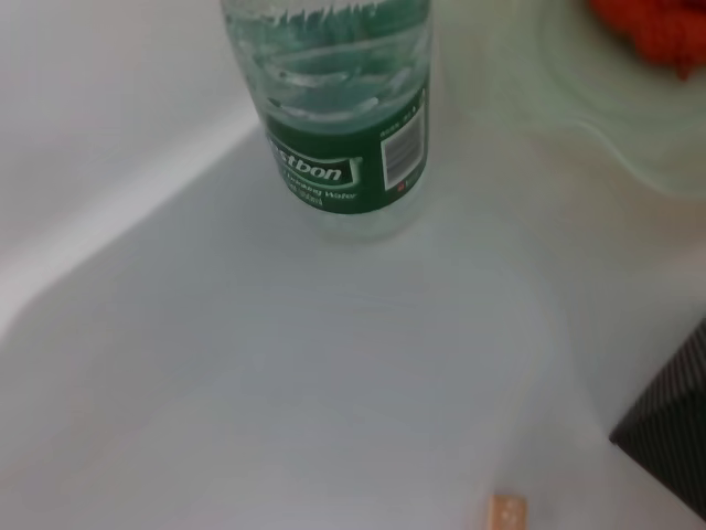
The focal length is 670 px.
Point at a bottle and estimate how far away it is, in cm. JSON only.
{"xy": [334, 71], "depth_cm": 18.3}
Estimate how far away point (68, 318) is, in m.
0.271
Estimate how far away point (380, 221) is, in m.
0.271
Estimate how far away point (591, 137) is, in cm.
28.1
